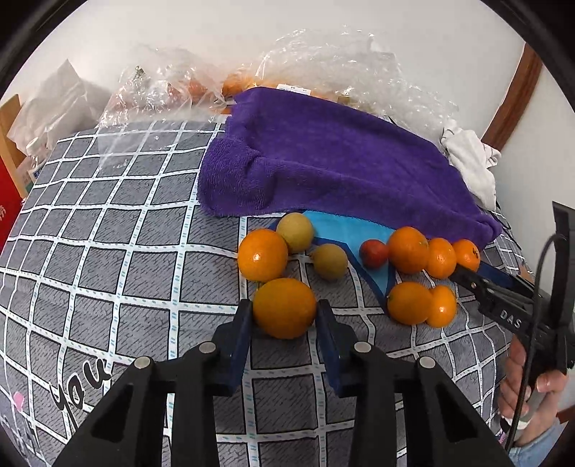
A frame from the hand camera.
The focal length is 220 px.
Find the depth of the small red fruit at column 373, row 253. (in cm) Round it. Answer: 16 centimetres
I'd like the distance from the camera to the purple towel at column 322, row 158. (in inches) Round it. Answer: 9 inches
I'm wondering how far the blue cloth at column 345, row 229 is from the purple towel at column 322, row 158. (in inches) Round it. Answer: 4 inches
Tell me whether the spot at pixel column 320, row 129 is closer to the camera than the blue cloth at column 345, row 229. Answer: no
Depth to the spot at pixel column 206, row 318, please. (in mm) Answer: 120 millimetres
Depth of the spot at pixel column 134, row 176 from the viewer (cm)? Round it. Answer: 17 centimetres
